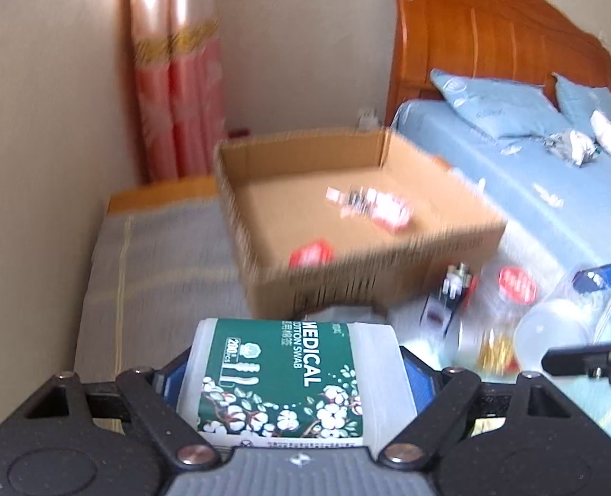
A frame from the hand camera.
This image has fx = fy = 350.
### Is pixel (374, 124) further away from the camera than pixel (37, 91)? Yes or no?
Yes

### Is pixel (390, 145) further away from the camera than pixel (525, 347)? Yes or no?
Yes

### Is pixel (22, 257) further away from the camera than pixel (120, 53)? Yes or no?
No

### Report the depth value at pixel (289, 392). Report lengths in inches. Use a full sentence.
Pixel (289, 392) appears at a camera distance of 4.1 in.

